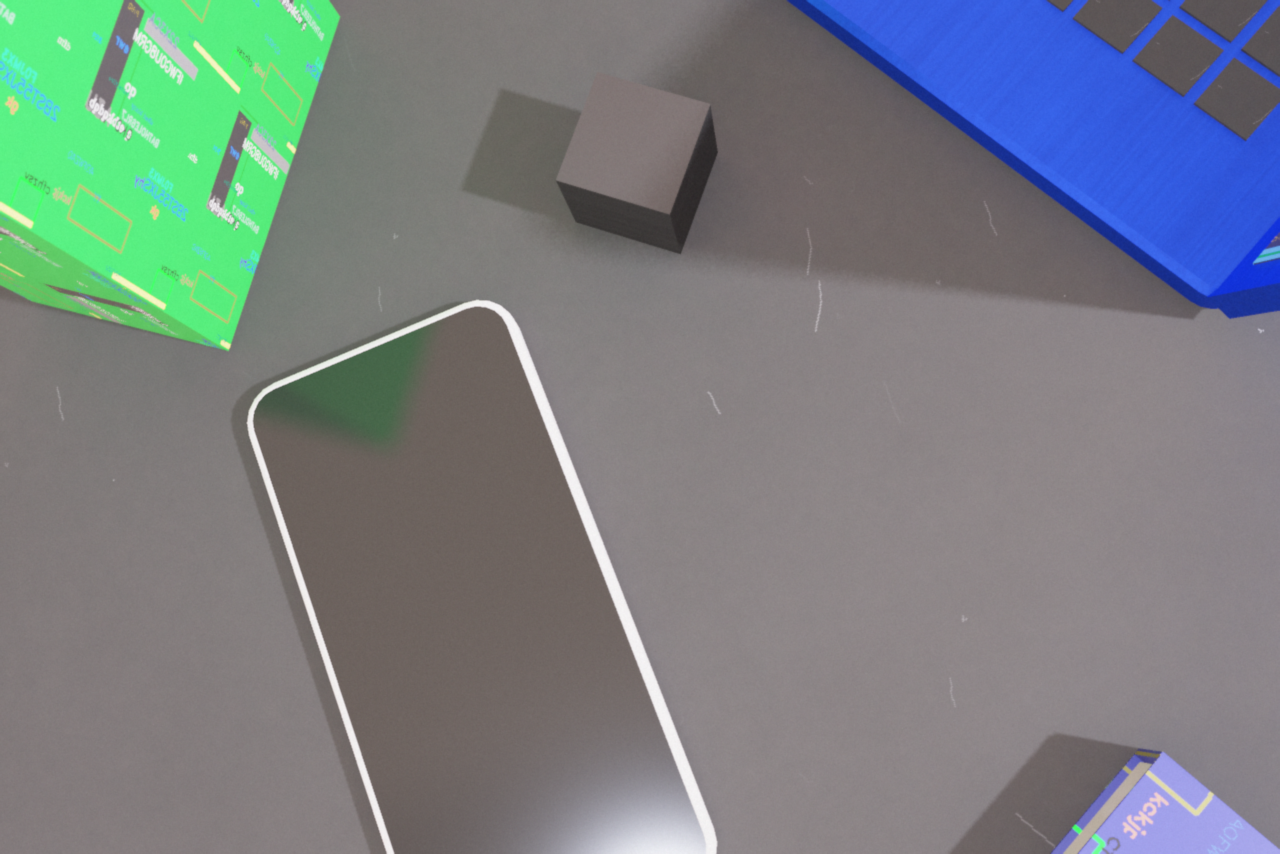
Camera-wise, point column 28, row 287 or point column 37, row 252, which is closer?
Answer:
point column 37, row 252
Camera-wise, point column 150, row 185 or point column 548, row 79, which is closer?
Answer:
point column 150, row 185
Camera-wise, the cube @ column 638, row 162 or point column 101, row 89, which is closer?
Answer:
point column 101, row 89
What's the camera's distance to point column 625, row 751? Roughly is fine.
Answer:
about 0.33 m
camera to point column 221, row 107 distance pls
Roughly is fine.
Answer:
about 0.34 m
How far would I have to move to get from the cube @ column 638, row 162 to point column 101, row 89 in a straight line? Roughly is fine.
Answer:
about 0.13 m
